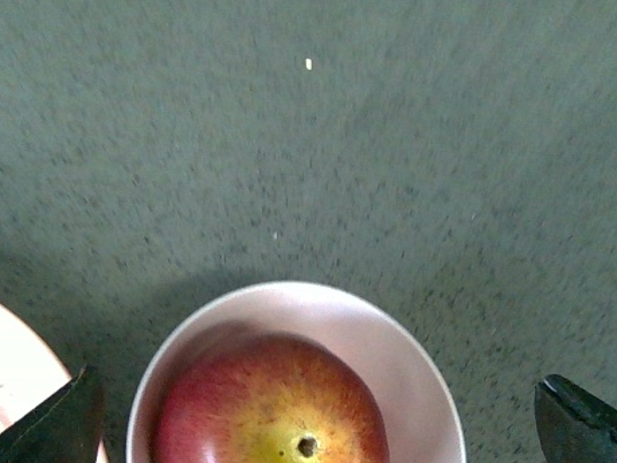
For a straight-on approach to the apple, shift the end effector 0.007 metres left and 0.049 metres down.
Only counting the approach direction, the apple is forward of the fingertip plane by 0.031 metres.
